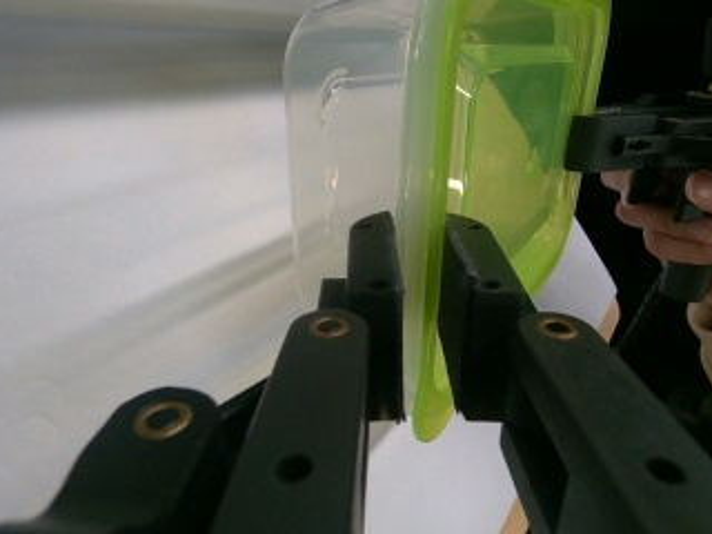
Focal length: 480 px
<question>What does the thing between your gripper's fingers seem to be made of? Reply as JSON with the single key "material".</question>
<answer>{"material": "plastic"}</answer>
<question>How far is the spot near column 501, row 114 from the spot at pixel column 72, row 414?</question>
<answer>0.181 metres</answer>
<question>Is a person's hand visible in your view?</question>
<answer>Yes, at the right edge.</answer>
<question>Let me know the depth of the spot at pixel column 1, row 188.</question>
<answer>0.167 metres</answer>
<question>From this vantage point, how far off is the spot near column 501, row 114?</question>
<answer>0.186 metres</answer>
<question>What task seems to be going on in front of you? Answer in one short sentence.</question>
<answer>Two grippers seem to be handling a clear container with a green lid, perhaps to open or close it.</answer>
